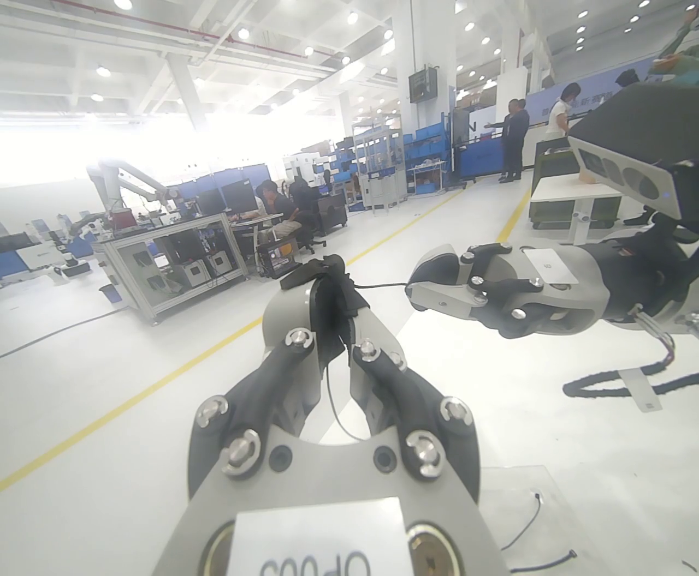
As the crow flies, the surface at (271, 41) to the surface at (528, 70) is 18.8 ft.
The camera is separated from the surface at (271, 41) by 16.2 ft.
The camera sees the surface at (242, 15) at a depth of 12.9 ft.
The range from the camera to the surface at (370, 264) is 9.4 ft.
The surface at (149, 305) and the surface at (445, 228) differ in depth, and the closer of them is the surface at (149, 305).
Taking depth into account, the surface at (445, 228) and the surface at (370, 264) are 4.4 ft apart.
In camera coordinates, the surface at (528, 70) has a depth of 18.1 ft.
